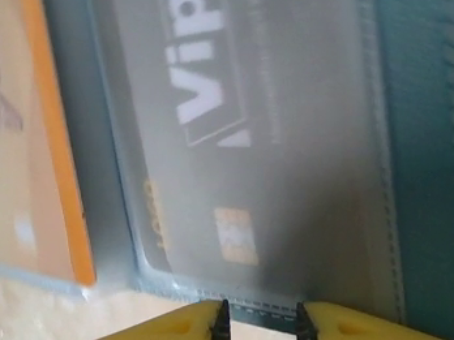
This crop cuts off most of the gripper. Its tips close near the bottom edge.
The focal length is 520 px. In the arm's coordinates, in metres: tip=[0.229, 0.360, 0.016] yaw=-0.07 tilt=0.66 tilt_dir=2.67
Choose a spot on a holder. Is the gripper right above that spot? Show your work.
Holder: pixel (433, 74)
Spot straight below the gripper: (281, 314)
Error right in the picture ≈ 0.026 m
Error up in the picture ≈ 0.046 m
Picture right, in the arm's axes = (cos(yaw), sin(yaw)) = (cos(-0.07), sin(-0.07)) = (0.998, -0.070)
Picture up, in the arm's axes = (-sin(yaw), cos(yaw)) = (0.070, 0.998)
Move = error right * picture right + error up * picture up = 0.026 * (0.998, -0.070) + 0.046 * (0.070, 0.998) = (0.029, 0.044) m
New position = tip + move = (0.229, 0.360) + (0.029, 0.044) = (0.258, 0.404) m
Distance to move = sqrt(0.029^2 + 0.044^2) = 0.053 m
Lined up (within 0.02 m)? 0.053 >= 0.02, so no
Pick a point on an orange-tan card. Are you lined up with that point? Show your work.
Orange-tan card: pixel (4, 74)
Spot straight below the gripper: (281, 314)
Error right in the picture ≈ -0.065 m
Error up in the picture ≈ 0.043 m
Picture right, in the arm's axes = (cos(yaw), sin(yaw)) = (cos(-0.07), sin(-0.07)) = (0.998, -0.070)
Picture up, in the arm's axes = (-sin(yaw), cos(yaw)) = (0.070, 0.998)
Move = error right * picture right + error up * picture up = -0.065 * (0.998, -0.070) + 0.043 * (0.070, 0.998) = (-0.062, 0.047) m
New position = tip + move = (0.229, 0.360) + (-0.062, 0.047) = (0.167, 0.407) m
Distance to move = sqrt((-0.062)^2 + 0.047^2) = 0.078 m
Lined up (within 0.02 m)? 0.078 >= 0.02, so no
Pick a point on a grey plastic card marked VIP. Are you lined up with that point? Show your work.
Grey plastic card marked VIP: pixel (239, 74)
Spot straight below the gripper: (281, 314)
Error right in the picture ≈ -0.007 m
Error up in the picture ≈ 0.045 m
Picture right, in the arm's axes = (cos(yaw), sin(yaw)) = (cos(-0.07), sin(-0.07)) = (0.998, -0.070)
Picture up, in the arm's axes = (-sin(yaw), cos(yaw)) = (0.070, 0.998)
Move = error right * picture right + error up * picture up = -0.007 * (0.998, -0.070) + 0.045 * (0.070, 0.998) = (-0.004, 0.045) m
New position = tip + move = (0.229, 0.360) + (-0.004, 0.045) = (0.225, 0.405) m
Distance to move = sqrt((-0.004)^2 + 0.045^2) = 0.045 m
Lined up (within 0.02 m)? 0.045 >= 0.02, so no
